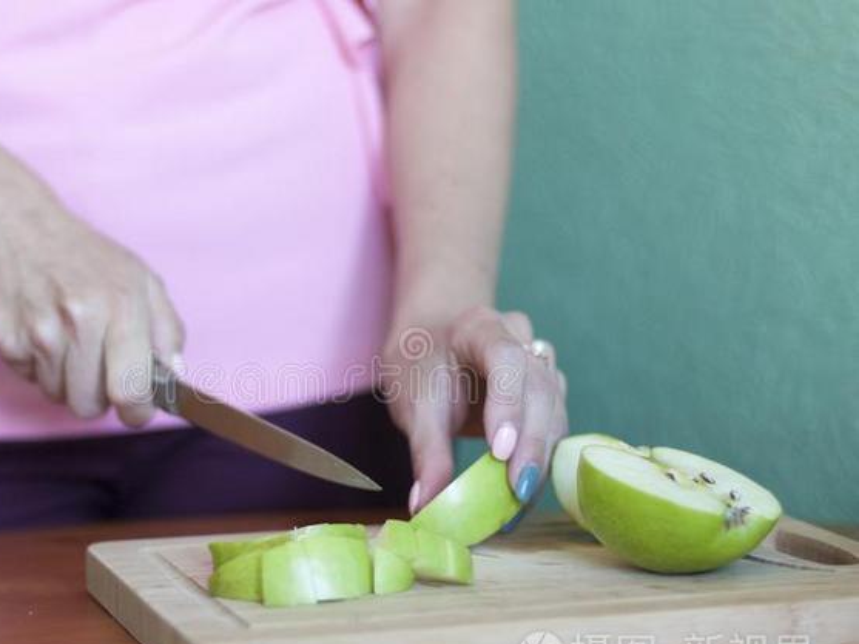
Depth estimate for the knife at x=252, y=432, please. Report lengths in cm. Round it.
The knife at x=252, y=432 sits about 99cm away.
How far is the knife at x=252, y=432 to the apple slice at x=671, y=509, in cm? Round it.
About 17cm apart.
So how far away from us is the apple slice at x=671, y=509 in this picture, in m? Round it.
The camera is 0.92m from the apple slice at x=671, y=509.
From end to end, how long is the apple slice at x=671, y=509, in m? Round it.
I'd say 0.07m.
